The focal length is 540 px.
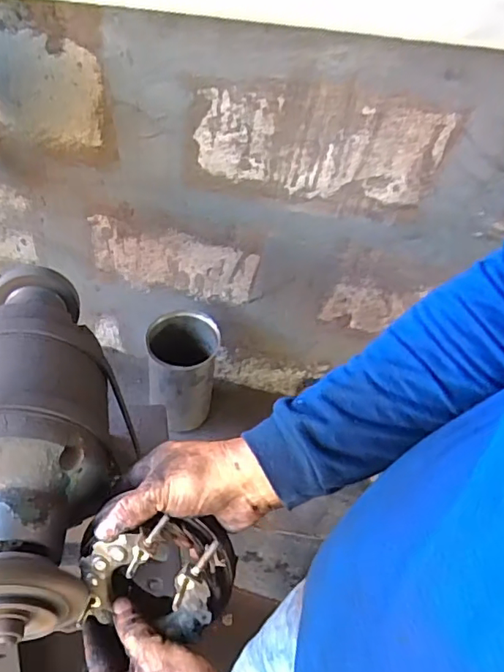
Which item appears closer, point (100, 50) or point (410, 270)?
point (100, 50)

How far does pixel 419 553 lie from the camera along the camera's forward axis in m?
0.27

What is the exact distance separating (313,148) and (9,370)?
55.4 centimetres

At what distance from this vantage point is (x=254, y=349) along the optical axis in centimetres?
104.5

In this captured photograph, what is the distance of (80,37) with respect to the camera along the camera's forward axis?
2.558 ft

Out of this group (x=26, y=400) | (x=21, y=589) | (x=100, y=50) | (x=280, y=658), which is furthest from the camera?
(x=100, y=50)

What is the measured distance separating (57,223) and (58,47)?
0.27 meters

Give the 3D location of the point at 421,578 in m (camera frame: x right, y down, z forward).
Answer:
(0.077, 0.117, 0.257)

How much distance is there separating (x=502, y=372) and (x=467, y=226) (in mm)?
506

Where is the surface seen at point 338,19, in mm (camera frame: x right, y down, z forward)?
(77, -323, 679)

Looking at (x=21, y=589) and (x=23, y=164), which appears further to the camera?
(x=23, y=164)

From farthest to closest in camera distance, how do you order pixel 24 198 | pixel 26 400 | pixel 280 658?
pixel 24 198, pixel 280 658, pixel 26 400

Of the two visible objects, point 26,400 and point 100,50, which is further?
point 100,50

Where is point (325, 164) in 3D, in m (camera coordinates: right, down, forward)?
(0.086, -0.220, 0.837)

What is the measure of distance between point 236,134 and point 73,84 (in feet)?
0.80

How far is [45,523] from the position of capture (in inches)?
15.14

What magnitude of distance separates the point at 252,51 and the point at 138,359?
57.1 cm

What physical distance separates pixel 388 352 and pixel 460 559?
0.19m

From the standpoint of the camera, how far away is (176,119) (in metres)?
0.82

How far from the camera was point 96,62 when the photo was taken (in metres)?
0.78

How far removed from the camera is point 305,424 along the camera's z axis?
1.271 feet

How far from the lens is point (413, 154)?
816 millimetres

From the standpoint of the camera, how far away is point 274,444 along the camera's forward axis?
0.38 m
